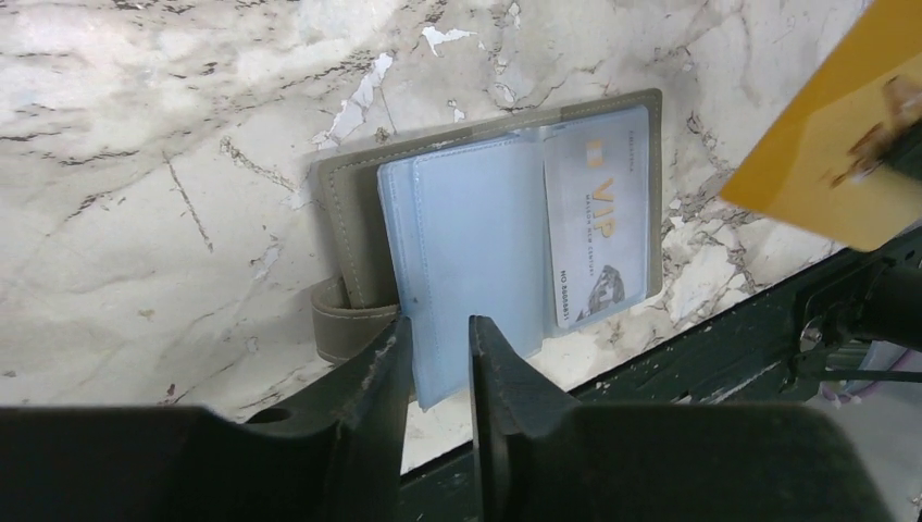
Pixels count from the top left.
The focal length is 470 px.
Vertical direction of the grey card holder at x=353, y=299 from the gold credit card at x=814, y=178 in the frame: down
Decreasing the gripper's distance from the grey card holder at x=353, y=299 requires a lateral move to the left.
If the robot picked up the gold credit card at x=814, y=178, it would carry it to the grey card holder at x=353, y=299 by moving it to the left in the frame.
